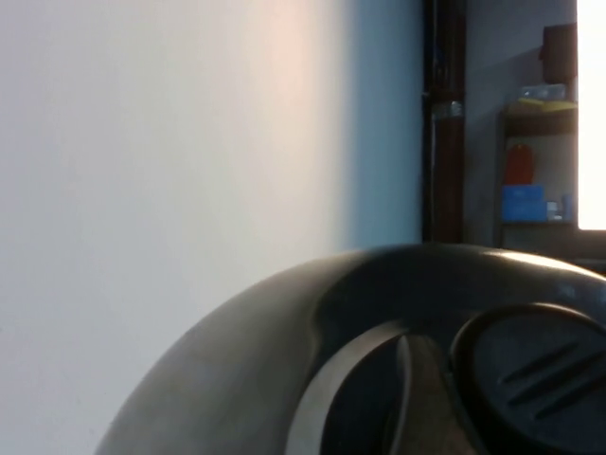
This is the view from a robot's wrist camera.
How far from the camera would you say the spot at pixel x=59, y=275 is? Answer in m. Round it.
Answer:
about 0.54 m
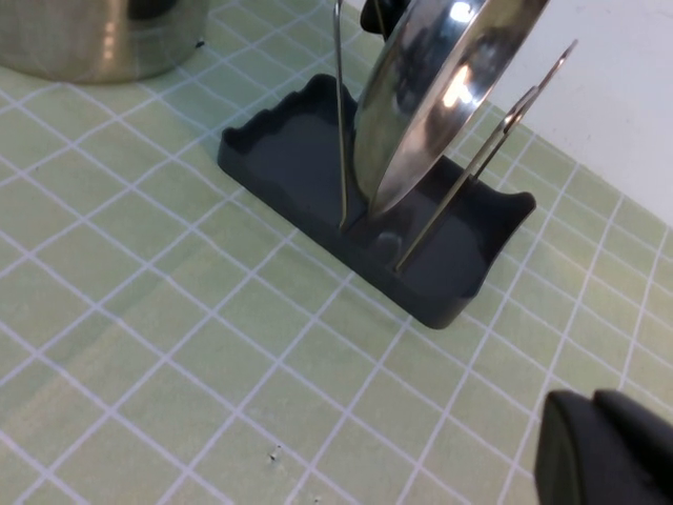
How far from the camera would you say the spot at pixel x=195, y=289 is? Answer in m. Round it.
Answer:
about 0.38 m
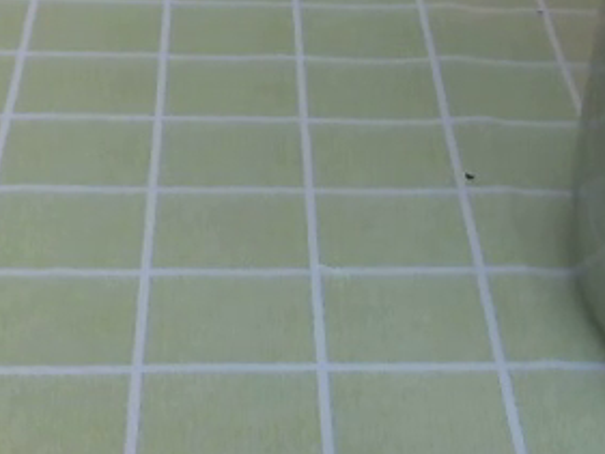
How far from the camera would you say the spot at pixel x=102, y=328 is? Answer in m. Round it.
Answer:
about 0.38 m
